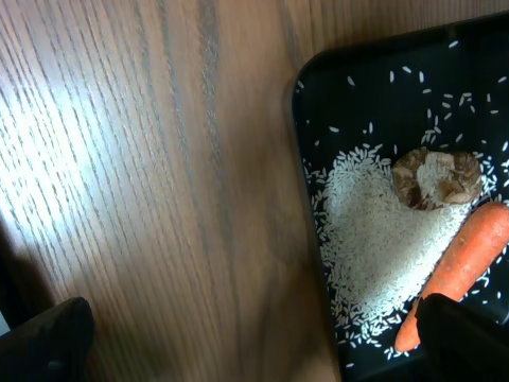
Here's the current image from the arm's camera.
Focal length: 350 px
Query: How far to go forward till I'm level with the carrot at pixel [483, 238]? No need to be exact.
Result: Still 13 centimeters.
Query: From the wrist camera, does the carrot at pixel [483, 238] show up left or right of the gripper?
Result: right
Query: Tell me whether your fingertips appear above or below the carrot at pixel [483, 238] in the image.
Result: In the image, the fingertips are below the carrot at pixel [483, 238].
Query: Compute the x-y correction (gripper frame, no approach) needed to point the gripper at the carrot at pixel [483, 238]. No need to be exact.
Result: You'd move 16 centimeters right and 6 centimeters down.
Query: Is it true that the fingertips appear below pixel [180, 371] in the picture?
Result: No.
